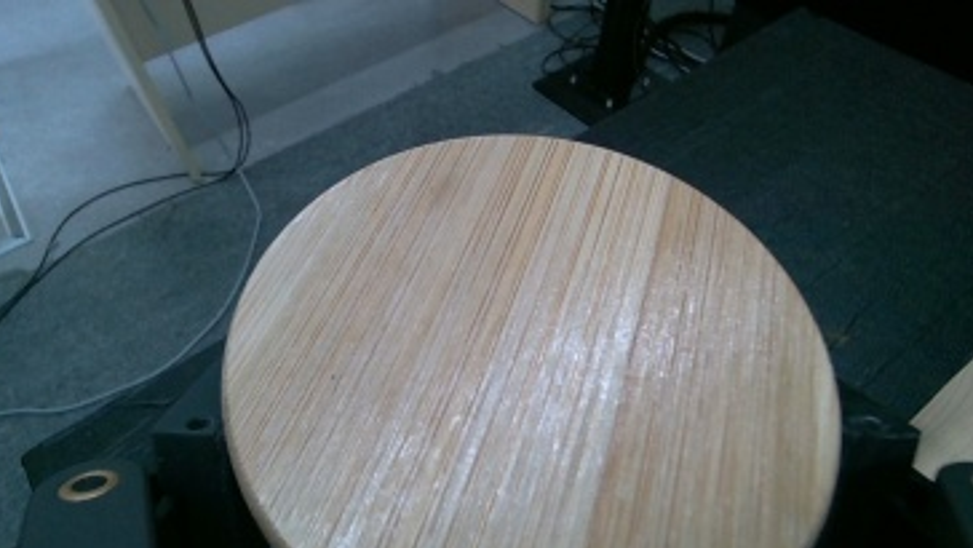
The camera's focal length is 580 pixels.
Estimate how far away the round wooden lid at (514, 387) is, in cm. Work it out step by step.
Physical span ≈ 7.6 cm
Edge pixels: (223, 387), (835, 387)
Apparent span = 835 - 223 = 612 px
Depth = focal length * physical span / apparent span = 580 * 7.6 / 612 = 7.2 cm
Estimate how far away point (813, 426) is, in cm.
6.9
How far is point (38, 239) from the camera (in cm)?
158.1
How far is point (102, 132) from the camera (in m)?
1.846
